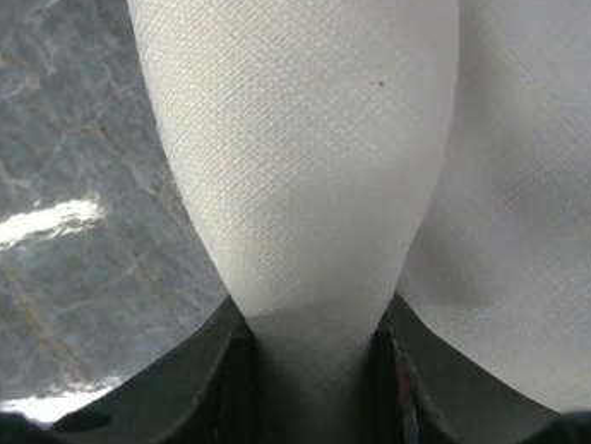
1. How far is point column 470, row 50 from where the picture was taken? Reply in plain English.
From the lens, point column 470, row 50 is about 126 millimetres away.
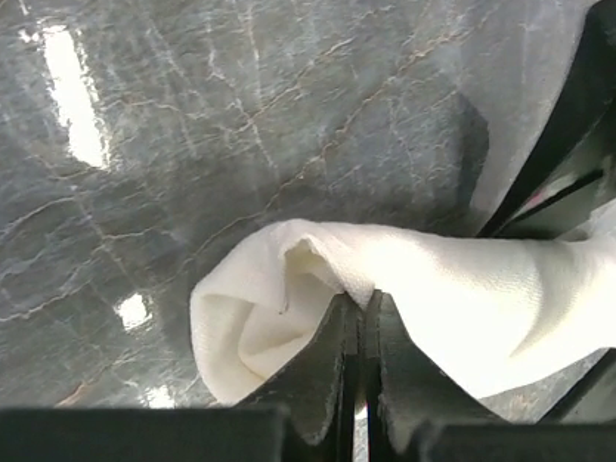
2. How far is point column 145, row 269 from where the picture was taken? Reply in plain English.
From the lens, point column 145, row 269 is about 146 millimetres away.
